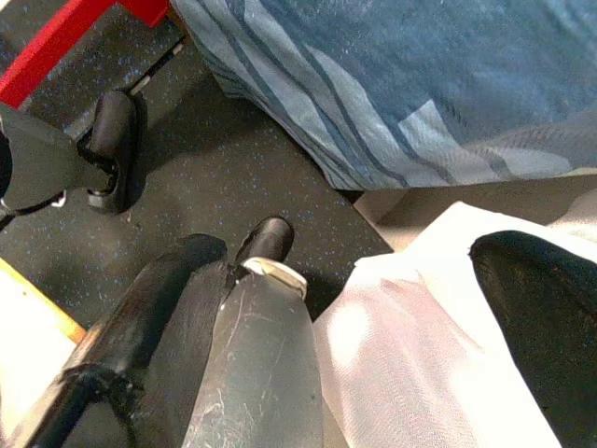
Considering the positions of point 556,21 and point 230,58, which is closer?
point 556,21

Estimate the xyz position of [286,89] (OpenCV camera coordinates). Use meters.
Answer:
(-0.011, -0.112, 0.324)

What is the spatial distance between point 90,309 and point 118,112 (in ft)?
1.137

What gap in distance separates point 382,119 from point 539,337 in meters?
0.188

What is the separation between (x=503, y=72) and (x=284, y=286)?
0.562 ft

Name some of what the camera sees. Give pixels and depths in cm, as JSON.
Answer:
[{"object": "black caster", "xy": [113, 140], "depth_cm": 57.4}, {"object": "dark floor", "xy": [234, 168], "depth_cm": 61.7}]

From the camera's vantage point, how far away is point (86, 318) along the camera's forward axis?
2.185 ft

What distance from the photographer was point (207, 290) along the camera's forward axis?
80 millimetres

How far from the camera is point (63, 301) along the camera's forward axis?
0.662m

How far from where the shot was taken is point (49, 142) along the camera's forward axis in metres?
0.376

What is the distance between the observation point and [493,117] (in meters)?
0.182

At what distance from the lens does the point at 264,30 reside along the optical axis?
0.831 feet

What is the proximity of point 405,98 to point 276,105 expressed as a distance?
0.168m

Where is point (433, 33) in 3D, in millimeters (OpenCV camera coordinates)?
(58, -81, 162)

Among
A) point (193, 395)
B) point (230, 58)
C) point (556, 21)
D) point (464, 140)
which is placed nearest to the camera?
point (193, 395)

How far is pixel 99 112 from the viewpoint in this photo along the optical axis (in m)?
0.582

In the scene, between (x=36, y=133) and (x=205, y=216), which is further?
(x=205, y=216)

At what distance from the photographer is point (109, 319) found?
6.1cm
